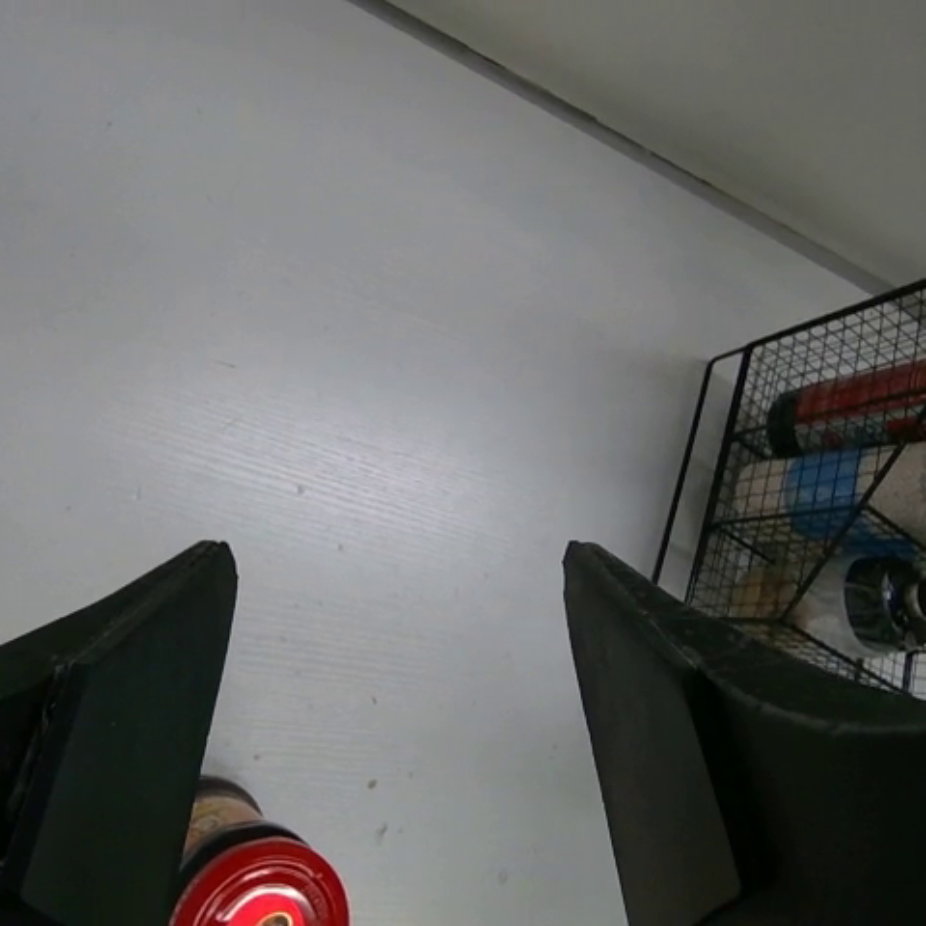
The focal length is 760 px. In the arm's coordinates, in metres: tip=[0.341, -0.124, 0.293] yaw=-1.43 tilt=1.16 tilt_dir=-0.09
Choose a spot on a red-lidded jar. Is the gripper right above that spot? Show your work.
Red-lidded jar: pixel (249, 872)
Where the gripper would land: (166, 607)
Offset right in the image ≈ 0.013 m
Offset up in the image ≈ -0.096 m
Image right, in the arm's axes = (cos(yaw), sin(yaw)) = (cos(-1.43), sin(-1.43)) = (0.140, -0.990)
Image up, in the arm's axes = (-sin(yaw), cos(yaw)) = (0.990, 0.140)
Move = offset right × image right + offset up × image up = 0.013 × (0.140, -0.990) + (-0.096) × (0.990, 0.140) = (-0.093, -0.026) m
Target = tip + move = (0.341, -0.124) + (-0.093, -0.026) = (0.248, -0.150) m
Length of the move = √((-0.093)² + (-0.026)²) = 0.097 m
Lined up (within 0.02 m)? 0.097 ≥ 0.02, so no
